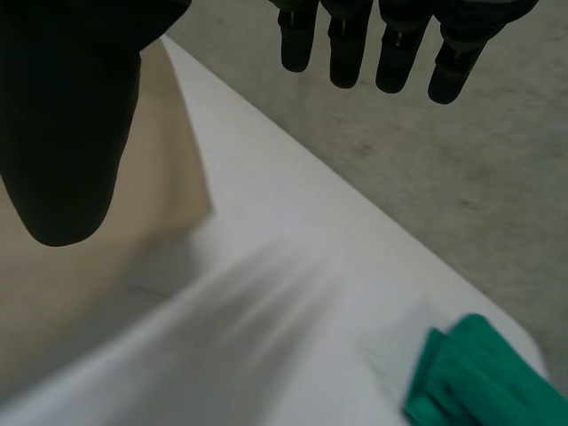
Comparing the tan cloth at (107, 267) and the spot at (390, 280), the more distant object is the spot at (390, 280).
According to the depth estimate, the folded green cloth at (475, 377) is 11.2 inches from the camera.
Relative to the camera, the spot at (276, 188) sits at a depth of 19.9 inches.
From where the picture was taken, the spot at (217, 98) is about 26.6 inches away.
